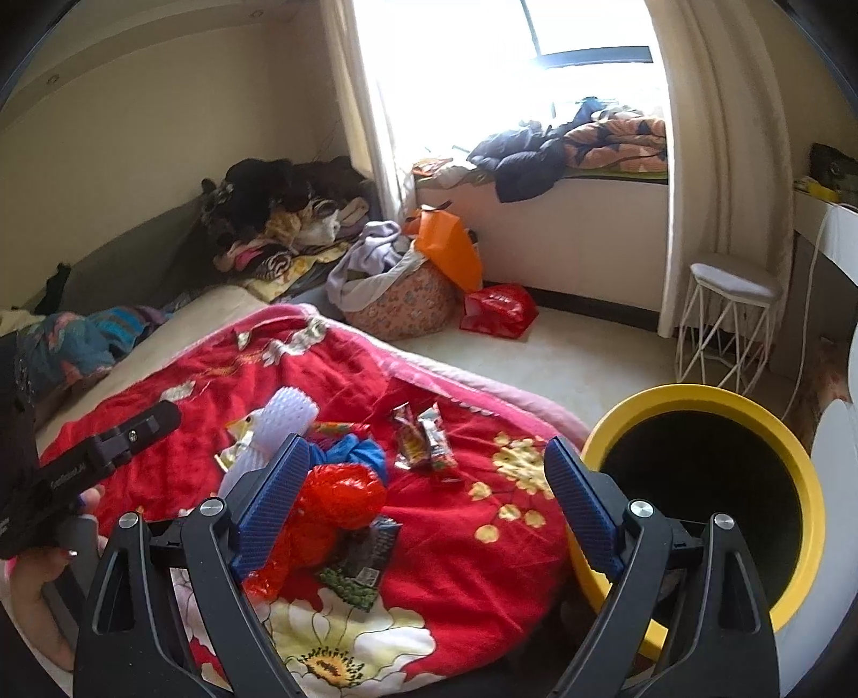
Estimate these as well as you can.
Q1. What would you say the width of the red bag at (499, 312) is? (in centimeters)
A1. 35.1 centimeters

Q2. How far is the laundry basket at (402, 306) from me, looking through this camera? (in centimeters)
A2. 146.0 centimeters

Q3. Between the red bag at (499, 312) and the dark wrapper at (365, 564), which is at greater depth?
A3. The red bag

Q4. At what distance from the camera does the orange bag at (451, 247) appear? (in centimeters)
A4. 143.5 centimeters

